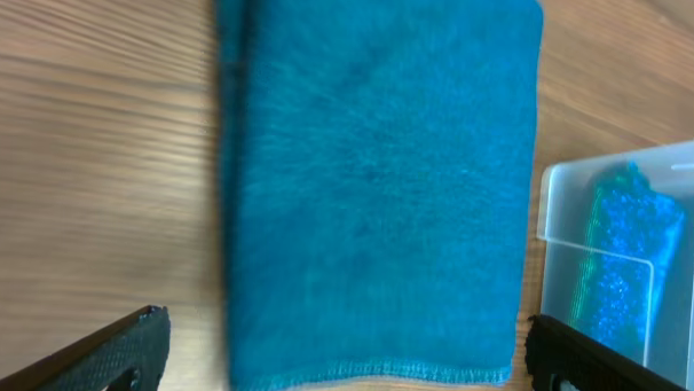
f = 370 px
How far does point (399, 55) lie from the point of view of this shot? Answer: 8.5 inches
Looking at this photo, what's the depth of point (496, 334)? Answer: 10.0 inches
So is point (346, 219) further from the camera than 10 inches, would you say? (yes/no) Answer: no
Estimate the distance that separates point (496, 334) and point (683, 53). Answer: 18.1 inches
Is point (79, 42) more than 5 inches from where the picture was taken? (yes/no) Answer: yes
